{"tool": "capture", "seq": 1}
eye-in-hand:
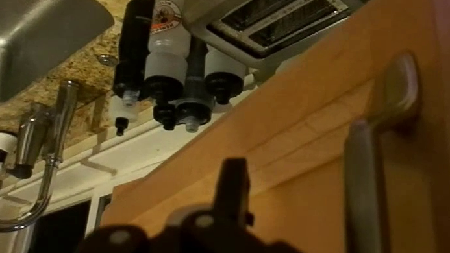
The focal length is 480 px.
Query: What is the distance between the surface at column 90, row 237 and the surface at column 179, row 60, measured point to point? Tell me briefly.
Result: Looks like 0.801 metres.
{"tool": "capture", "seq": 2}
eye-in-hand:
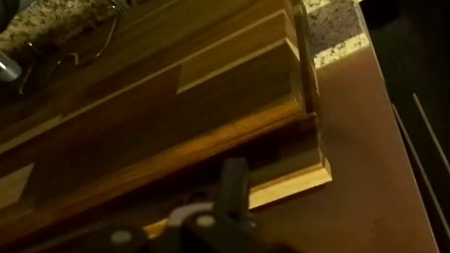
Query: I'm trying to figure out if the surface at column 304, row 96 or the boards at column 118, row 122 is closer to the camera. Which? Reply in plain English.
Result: The surface at column 304, row 96, by the look of it.
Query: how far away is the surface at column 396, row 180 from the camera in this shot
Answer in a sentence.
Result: The surface at column 396, row 180 sits about 0.414 metres away.
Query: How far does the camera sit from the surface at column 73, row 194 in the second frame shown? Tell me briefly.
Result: 0.418 metres.
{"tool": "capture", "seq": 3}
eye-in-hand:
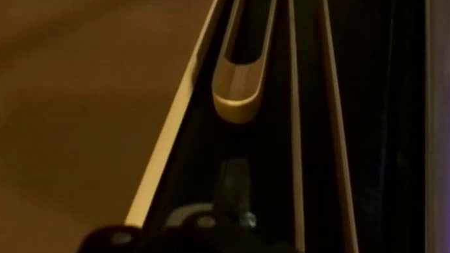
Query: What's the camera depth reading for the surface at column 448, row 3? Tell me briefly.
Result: 0.310 metres, roughly.
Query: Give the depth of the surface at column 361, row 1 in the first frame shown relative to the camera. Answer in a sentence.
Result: It's roughly 0.638 metres from the lens.
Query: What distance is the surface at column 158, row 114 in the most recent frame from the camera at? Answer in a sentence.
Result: The camera is 0.236 metres from the surface at column 158, row 114 in the most recent frame.
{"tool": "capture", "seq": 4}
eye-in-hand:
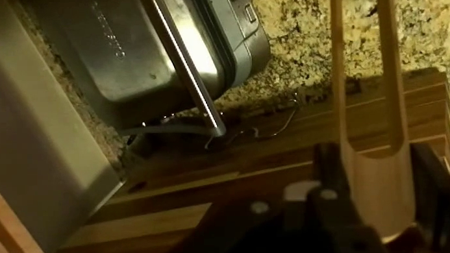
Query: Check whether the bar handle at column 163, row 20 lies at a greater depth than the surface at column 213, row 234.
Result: yes
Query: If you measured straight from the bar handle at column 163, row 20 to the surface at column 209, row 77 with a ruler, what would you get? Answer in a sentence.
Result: That's roughly 0.108 metres.
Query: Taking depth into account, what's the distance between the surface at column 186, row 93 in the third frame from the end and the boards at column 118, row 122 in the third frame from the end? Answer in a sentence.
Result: I'd say 0.076 metres.
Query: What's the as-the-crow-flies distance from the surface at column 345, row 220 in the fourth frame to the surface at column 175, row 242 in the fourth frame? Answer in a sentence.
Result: That's roughly 0.454 metres.
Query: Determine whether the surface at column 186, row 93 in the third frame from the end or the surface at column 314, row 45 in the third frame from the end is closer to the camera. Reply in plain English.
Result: The surface at column 186, row 93 in the third frame from the end, I think.
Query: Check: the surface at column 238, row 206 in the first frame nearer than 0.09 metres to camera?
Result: no
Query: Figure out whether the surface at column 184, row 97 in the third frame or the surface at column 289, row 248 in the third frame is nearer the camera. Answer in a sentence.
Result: The surface at column 289, row 248 in the third frame sits closer.
